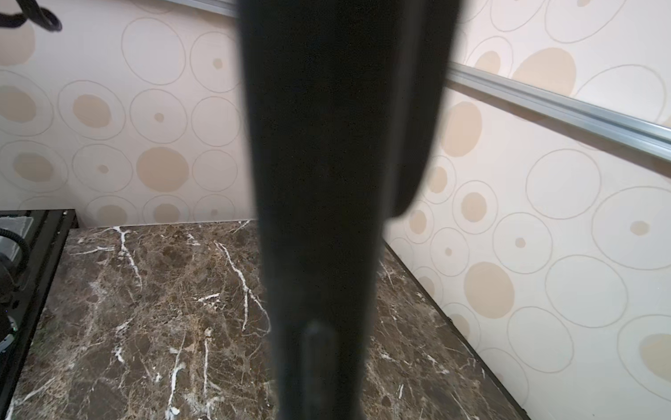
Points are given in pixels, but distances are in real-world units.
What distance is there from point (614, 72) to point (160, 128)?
0.773 meters

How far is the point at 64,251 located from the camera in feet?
1.728

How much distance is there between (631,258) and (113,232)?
0.881m

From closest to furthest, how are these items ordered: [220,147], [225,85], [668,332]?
[668,332] < [225,85] < [220,147]

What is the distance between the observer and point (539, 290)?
20.79 inches

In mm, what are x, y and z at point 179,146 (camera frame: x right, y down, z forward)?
(-348, -130, 654)

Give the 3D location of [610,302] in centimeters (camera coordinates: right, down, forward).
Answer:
(39.6, 12.7, 44.7)

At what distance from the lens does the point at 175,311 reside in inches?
19.19

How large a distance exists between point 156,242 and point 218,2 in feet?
1.463

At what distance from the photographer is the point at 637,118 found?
398mm

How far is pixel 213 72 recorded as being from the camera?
2.021ft

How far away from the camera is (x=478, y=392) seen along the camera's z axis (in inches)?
20.39

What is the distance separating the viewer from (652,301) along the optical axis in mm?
409

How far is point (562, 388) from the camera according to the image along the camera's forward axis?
1.631ft

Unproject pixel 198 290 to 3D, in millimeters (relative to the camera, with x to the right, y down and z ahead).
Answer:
(-256, 141, 534)

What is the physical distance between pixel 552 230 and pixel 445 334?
0.866ft

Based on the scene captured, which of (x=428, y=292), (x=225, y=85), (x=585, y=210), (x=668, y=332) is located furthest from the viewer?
(x=428, y=292)

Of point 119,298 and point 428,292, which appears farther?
point 428,292

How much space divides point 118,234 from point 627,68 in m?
0.885

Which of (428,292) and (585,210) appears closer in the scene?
(585,210)

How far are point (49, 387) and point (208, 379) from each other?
193 millimetres

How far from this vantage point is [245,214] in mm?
808

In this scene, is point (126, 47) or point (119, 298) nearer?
point (119, 298)
